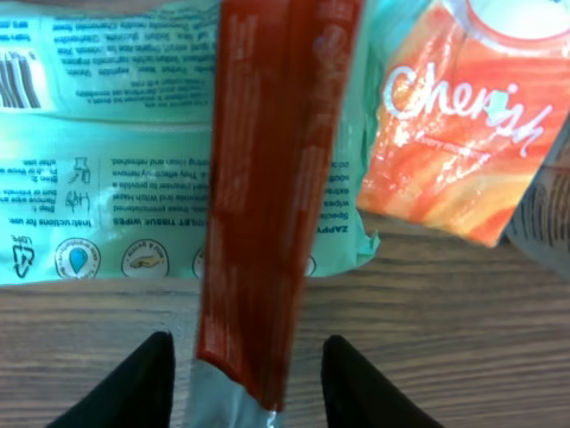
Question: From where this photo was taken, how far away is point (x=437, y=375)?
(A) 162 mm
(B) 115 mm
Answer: (A)

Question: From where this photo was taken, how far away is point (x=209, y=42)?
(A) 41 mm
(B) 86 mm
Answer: (B)

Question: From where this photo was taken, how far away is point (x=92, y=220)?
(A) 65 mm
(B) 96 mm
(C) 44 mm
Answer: (B)

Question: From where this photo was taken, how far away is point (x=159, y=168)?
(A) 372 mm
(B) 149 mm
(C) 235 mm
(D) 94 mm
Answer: (D)

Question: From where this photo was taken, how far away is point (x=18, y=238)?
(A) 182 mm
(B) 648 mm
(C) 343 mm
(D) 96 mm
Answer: (D)

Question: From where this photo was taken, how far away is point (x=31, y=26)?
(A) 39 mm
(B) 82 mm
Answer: (B)

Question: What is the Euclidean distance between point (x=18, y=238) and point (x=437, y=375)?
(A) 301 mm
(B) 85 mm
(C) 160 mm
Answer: (C)

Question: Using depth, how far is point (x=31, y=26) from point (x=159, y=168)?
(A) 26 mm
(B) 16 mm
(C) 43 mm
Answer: (C)

